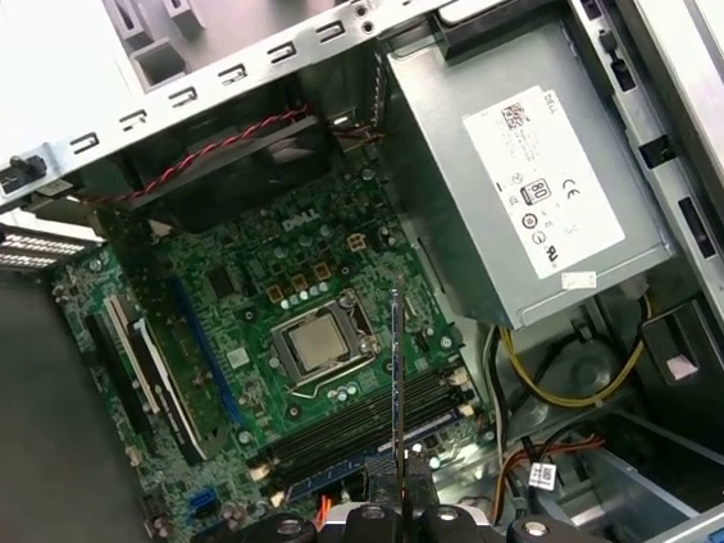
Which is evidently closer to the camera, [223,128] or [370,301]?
[223,128]

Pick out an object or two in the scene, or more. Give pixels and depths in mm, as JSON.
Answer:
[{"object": "shiny square chip holder", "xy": [320, 341], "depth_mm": 354}, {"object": "green board", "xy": [236, 305], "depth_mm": 361}, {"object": "gray power box", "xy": [537, 185], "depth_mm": 222}]

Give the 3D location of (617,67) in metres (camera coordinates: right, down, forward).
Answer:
(0.108, -0.087, 0.214)

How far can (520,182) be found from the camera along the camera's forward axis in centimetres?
22.2

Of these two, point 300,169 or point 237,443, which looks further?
point 237,443

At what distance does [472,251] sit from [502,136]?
0.172 feet

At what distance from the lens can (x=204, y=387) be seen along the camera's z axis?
1.057 feet

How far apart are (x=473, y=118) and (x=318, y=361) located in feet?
0.657

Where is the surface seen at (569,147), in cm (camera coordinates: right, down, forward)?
(9.1, -5.4, 22.2)

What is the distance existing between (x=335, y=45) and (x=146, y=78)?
0.194m

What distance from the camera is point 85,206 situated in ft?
0.916

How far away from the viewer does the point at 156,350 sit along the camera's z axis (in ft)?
0.947

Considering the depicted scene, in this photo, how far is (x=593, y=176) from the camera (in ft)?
0.725

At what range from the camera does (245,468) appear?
354 mm

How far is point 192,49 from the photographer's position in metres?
0.376

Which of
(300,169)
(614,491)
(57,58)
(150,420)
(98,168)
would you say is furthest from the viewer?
(57,58)

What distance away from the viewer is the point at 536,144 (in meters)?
0.222

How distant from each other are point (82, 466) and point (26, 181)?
0.192 metres
